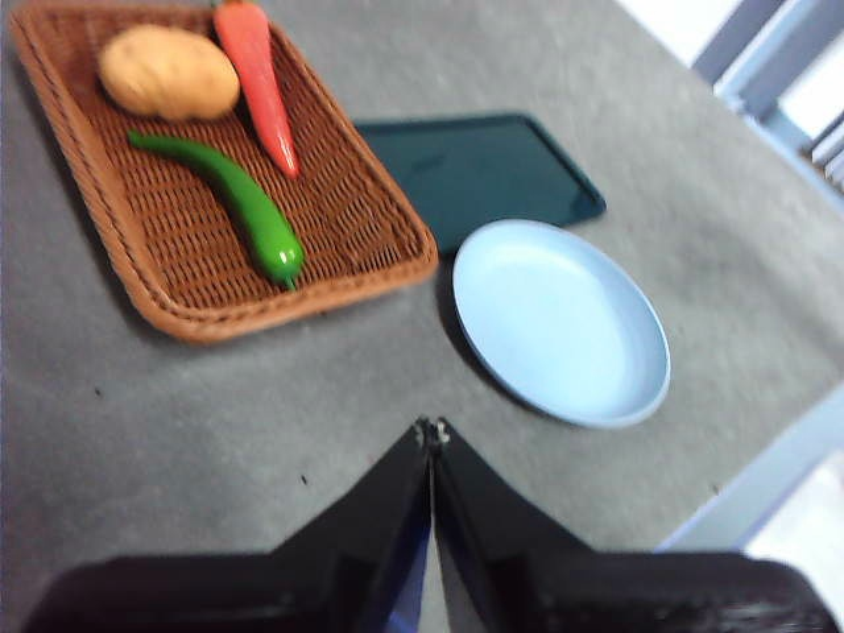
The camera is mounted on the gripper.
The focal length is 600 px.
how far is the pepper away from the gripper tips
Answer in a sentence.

Distance is 0.319 meters.

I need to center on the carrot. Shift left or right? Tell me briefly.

Should be left.

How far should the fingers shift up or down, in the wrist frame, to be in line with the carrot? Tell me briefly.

Estimate: 0.079 meters up.

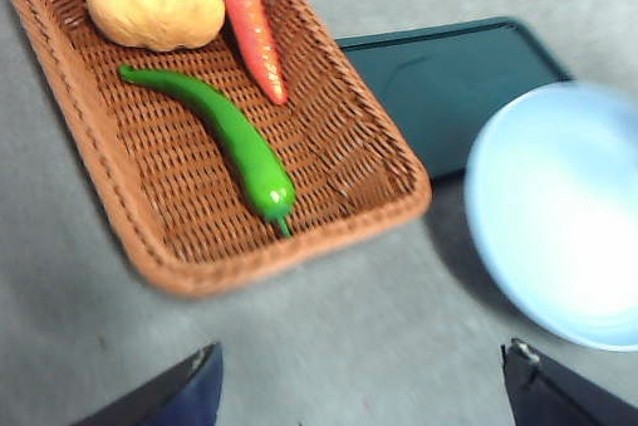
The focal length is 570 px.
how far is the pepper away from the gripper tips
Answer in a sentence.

Distance is 0.280 meters.

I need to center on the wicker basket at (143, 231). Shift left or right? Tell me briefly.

Should be left.

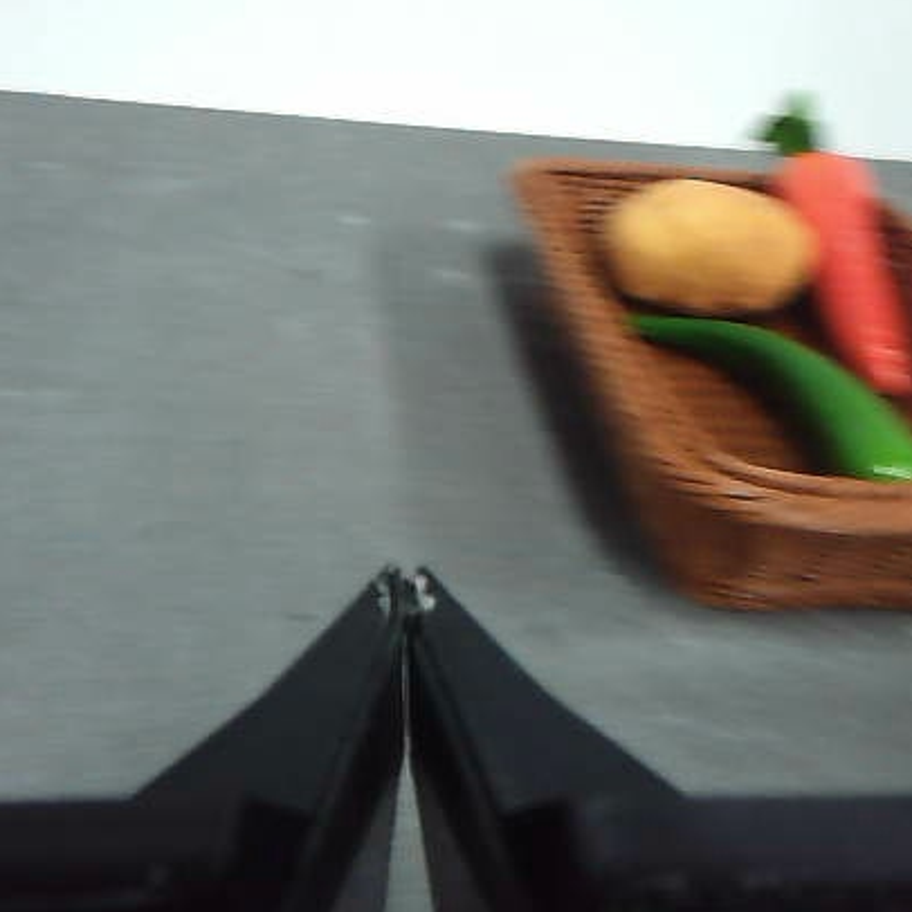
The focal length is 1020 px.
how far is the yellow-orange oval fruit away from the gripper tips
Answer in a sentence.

Distance is 0.361 meters.

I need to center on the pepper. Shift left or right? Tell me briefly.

Should be right.

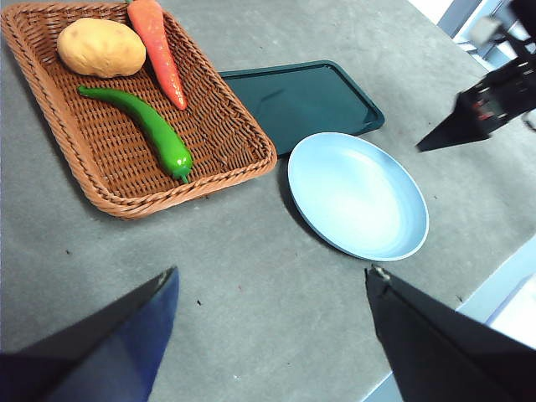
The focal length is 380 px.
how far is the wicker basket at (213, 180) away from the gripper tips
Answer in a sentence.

Distance is 0.235 meters.

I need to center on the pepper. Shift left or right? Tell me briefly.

Should be left.

